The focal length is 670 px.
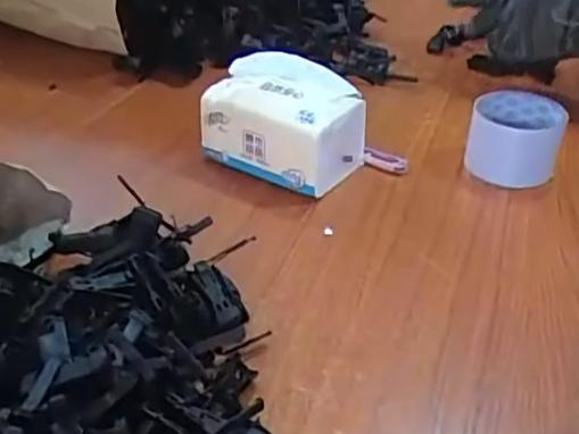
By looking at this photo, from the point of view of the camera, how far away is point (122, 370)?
370mm

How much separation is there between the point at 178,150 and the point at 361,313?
0.848 feet

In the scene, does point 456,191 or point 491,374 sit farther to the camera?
point 456,191

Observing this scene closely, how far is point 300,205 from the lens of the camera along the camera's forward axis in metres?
0.59

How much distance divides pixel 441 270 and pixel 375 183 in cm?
13.2

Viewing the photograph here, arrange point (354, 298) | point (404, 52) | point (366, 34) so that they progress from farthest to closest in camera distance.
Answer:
point (366, 34), point (404, 52), point (354, 298)

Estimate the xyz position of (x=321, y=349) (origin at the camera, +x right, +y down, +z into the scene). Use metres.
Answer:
(0.022, 0.090, 0.453)

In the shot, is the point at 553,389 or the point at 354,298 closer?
the point at 553,389

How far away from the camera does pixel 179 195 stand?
0.59 meters

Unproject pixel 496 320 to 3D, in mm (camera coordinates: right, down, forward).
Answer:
(149, 75, 477)

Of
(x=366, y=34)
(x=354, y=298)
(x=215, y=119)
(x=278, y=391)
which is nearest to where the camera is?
(x=278, y=391)

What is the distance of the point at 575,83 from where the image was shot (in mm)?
798

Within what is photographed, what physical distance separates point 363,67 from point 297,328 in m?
0.45

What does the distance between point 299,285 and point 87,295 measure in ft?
0.52

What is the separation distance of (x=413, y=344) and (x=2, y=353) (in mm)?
261

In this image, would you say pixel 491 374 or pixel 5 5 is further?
pixel 5 5

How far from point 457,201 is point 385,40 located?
1.323 ft

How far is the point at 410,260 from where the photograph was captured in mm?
530

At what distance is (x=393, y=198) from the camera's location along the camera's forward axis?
0.60 m

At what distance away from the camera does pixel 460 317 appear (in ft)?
1.57

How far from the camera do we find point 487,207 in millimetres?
590

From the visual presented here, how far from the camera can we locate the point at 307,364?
442 mm

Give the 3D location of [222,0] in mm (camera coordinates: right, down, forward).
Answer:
(-90, -290, 894)
